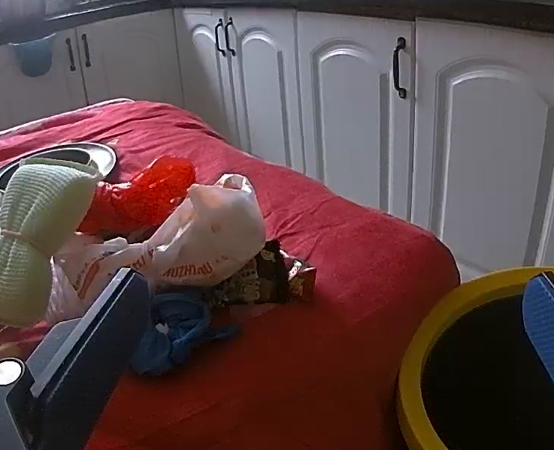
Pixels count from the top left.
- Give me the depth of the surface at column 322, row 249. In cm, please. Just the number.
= 39.0
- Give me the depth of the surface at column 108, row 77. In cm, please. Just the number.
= 168.0
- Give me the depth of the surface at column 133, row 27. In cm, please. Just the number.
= 166.0
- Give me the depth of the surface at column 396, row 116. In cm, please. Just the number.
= 96.0
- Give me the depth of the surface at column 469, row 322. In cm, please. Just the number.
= 40.9
